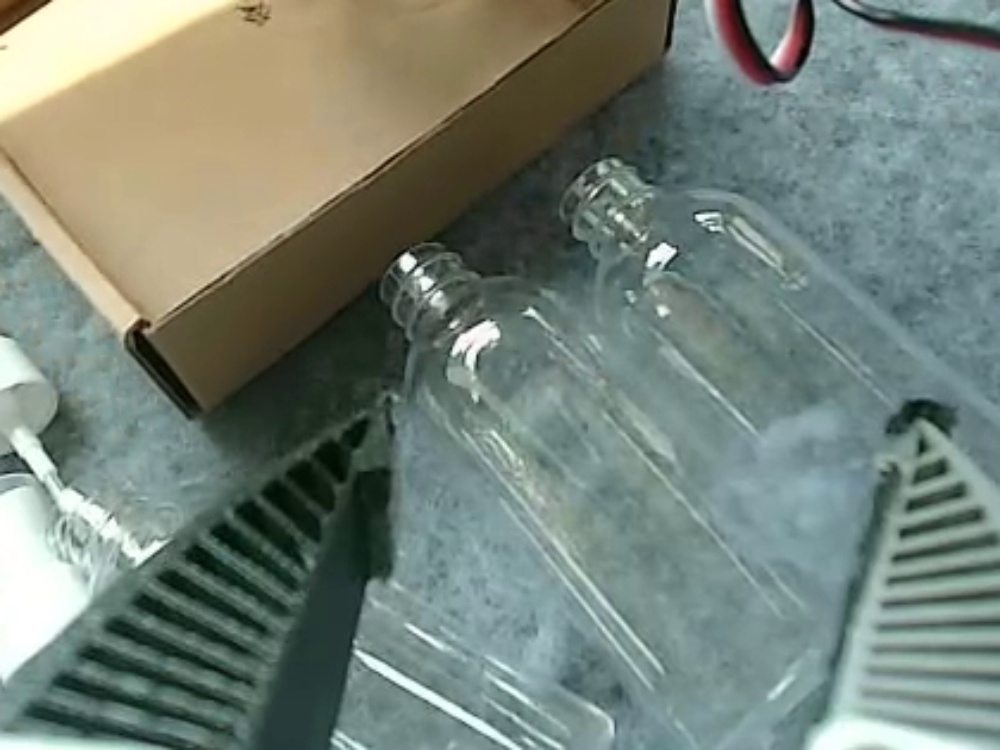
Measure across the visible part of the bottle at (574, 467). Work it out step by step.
Actual span ≈ 11.9 cm
Edges: (398, 258), (781, 713)
Apparent span = √((781 − 398)² + (713 − 258)²) = 595 px
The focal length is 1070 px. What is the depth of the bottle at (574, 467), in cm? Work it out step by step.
Distance from the camera = focal length × actual span ÷ apparent span = 1070 × 11.9 ÷ 595 = 21.4 cm
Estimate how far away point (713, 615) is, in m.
0.206
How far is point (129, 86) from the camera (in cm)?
29.3
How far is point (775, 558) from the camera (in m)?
0.210
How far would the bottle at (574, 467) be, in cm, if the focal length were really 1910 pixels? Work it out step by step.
Distance from the camera = focal length × actual span ÷ apparent span = 1910 × 11.9 ÷ 595 = 38.2 cm
